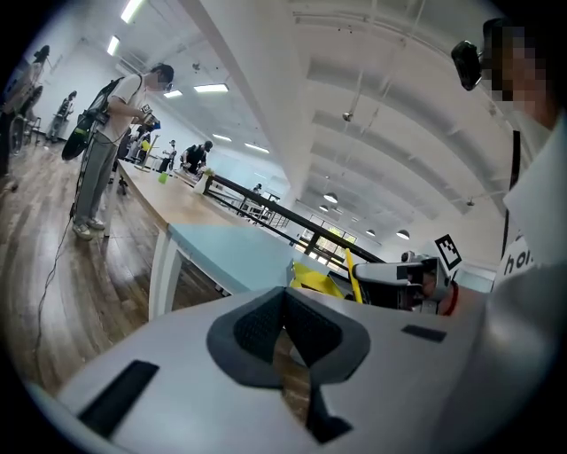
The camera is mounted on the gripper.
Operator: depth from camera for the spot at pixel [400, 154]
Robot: 2.587 metres
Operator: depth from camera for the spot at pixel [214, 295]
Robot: 1.097 metres
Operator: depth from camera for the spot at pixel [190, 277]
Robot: 1.129 metres
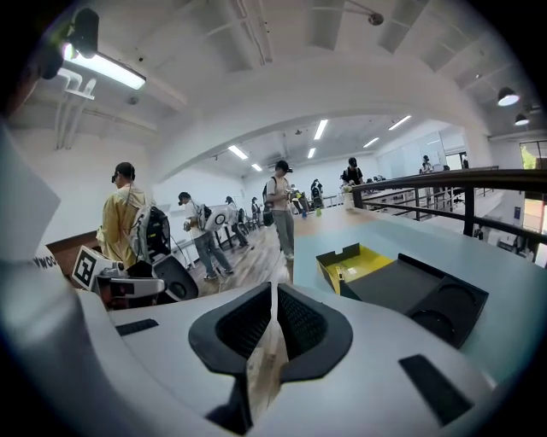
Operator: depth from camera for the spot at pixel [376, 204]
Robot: 1.191 metres
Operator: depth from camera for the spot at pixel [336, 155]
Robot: 4.722 metres
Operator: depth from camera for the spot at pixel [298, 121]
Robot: 1.637 metres
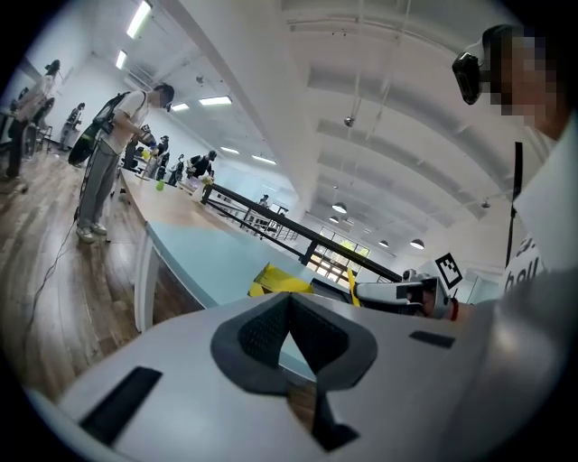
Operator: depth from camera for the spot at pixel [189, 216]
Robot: 0.729 metres
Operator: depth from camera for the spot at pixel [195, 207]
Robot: 1.021 metres
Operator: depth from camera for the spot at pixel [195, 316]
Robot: 0.061 metres
